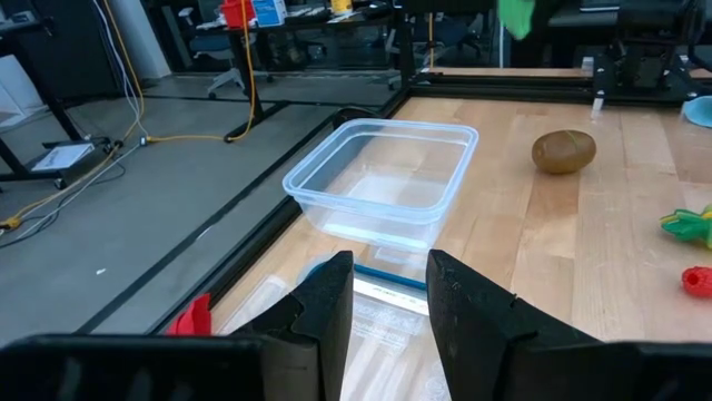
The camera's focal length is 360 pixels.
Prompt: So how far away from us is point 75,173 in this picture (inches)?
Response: Somewhere near 104.9 inches.

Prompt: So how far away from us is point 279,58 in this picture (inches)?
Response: Somewhere near 149.8 inches.

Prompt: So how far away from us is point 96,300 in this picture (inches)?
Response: Somewhere near 60.5 inches.

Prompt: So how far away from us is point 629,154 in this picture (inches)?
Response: Somewhere near 17.0 inches.

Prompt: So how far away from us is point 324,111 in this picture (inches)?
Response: Somewhere near 115.0 inches.

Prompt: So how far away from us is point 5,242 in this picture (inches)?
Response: Somewhere near 79.8 inches.

